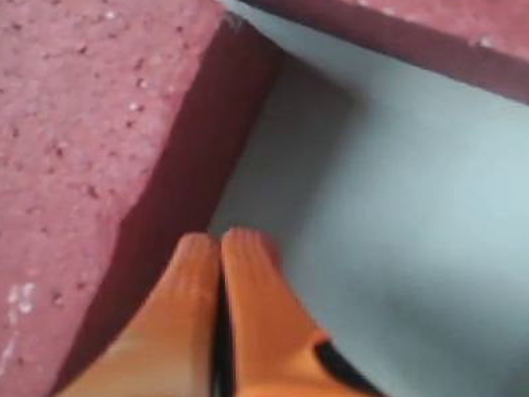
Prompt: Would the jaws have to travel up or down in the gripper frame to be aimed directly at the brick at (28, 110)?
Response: up

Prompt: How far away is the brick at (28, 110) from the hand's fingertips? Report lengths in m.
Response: ~0.048 meters

